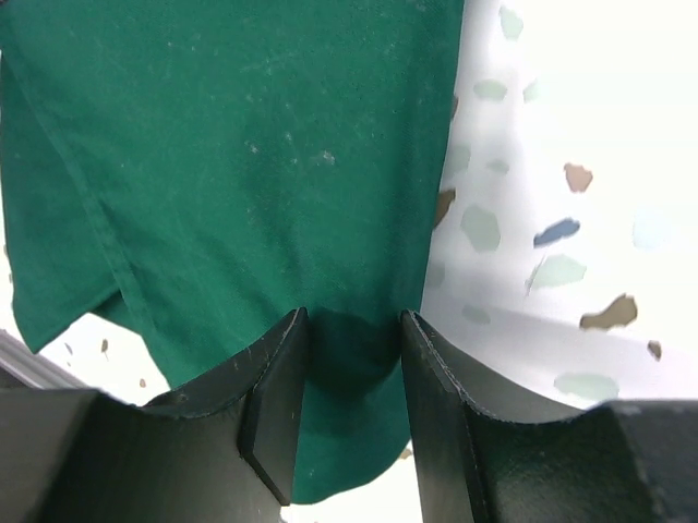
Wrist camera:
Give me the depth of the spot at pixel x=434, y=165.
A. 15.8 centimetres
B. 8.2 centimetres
A
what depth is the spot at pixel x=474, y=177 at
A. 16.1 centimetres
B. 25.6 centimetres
A
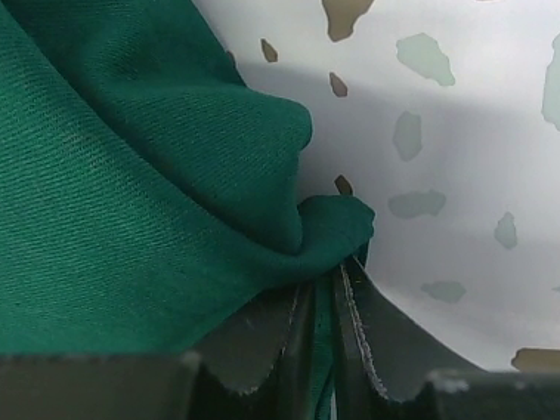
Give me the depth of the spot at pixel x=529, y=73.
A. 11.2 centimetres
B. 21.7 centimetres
A
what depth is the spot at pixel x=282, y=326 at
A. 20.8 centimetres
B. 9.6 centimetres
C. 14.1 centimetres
B
